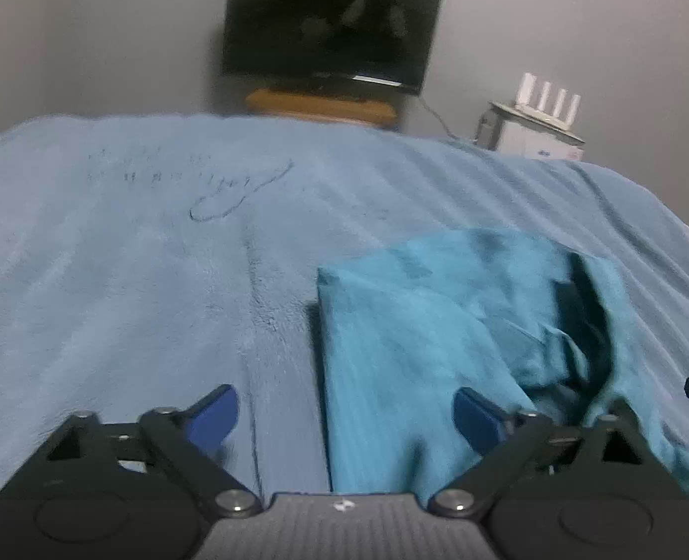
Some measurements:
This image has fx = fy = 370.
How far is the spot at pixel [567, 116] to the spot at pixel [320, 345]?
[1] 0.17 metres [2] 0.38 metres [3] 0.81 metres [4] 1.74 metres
4
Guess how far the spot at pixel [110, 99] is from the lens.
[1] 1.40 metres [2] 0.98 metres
1
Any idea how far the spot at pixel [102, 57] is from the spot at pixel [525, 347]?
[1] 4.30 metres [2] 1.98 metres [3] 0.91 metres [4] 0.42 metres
2
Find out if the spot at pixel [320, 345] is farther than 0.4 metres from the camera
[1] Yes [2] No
2
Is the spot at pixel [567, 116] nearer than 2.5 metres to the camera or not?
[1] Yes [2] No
1
